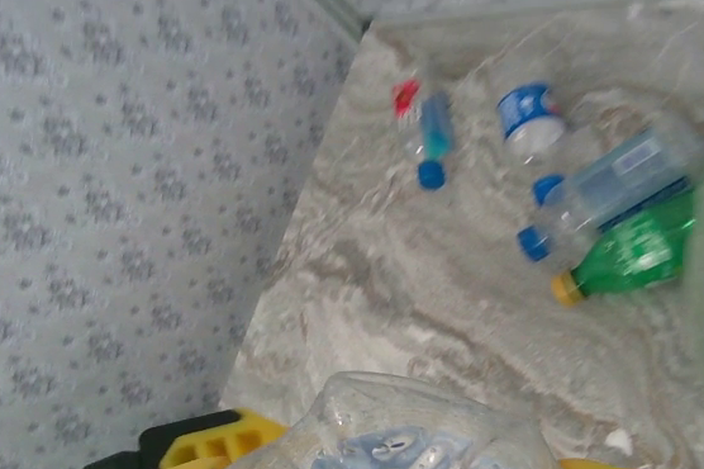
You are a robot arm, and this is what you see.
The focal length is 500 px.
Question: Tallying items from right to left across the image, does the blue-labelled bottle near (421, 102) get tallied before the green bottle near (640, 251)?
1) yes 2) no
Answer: 2

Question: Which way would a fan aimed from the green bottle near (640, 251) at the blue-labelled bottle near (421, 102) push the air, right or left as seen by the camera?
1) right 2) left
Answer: 2

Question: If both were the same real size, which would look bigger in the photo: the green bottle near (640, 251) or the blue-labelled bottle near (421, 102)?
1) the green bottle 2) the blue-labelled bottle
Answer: 1

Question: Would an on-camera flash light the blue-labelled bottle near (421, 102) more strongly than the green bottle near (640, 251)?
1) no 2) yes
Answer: 1

